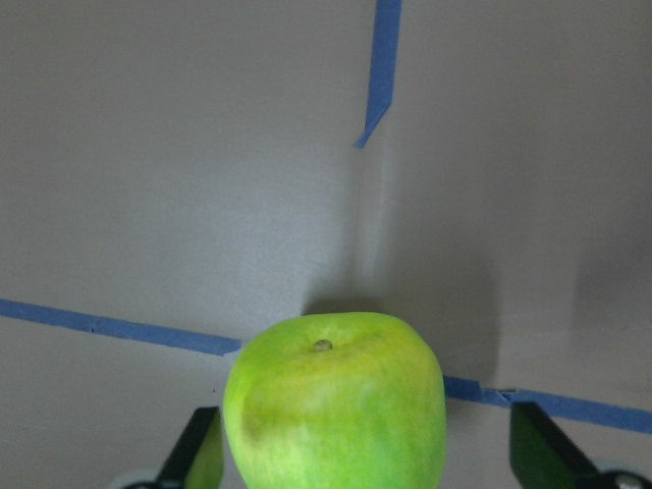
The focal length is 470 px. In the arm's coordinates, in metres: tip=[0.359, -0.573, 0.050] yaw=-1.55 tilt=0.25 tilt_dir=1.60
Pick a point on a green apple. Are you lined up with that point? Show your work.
Green apple: pixel (333, 404)
Going straight down, the gripper lands at: (362, 415)
Offset right in the picture ≈ -0.006 m
Offset up in the picture ≈ 0.010 m
Picture right, in the arm's axes = (cos(yaw), sin(yaw)) = (cos(-1.55), sin(-1.55)) = (0.021, -1.000)
Picture up, in the arm's axes = (-sin(yaw), cos(yaw)) = (1.000, 0.021)
Move = offset right * picture right + offset up * picture up = -0.006 * (0.021, -1.000) + 0.010 * (1.000, 0.021) = (0.010, 0.006) m
Target = tip + move = (0.359, -0.573) + (0.010, 0.006) = (0.369, -0.567) m
Length of the move = sqrt(0.010^2 + 0.006^2) = 0.012 m
Lined up (within 0.02 m)? 0.012 < 0.02, so yes
